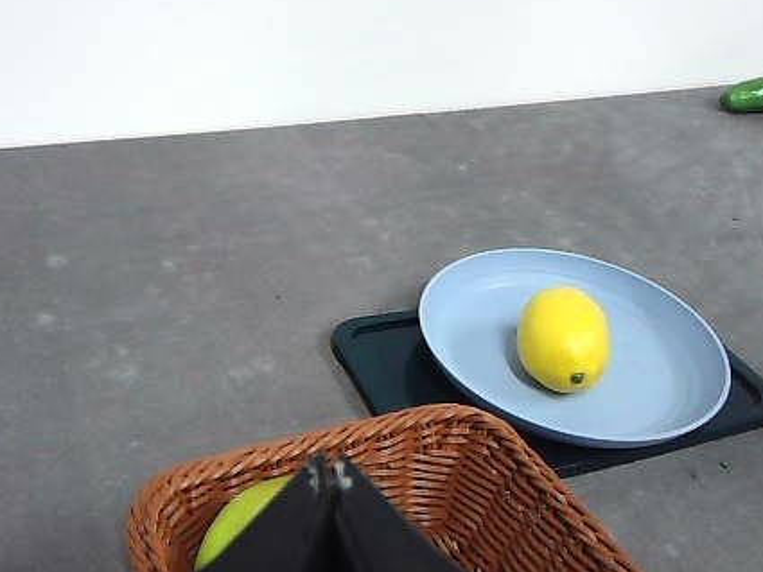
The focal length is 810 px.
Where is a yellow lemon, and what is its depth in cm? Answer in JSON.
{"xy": [566, 338], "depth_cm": 49.8}
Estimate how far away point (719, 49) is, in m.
1.029
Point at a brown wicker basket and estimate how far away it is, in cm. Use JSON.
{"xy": [496, 499], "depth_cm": 40.8}
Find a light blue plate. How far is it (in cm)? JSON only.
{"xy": [657, 391], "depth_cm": 54.0}
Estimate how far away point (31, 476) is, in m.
0.441
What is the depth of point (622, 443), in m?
0.475
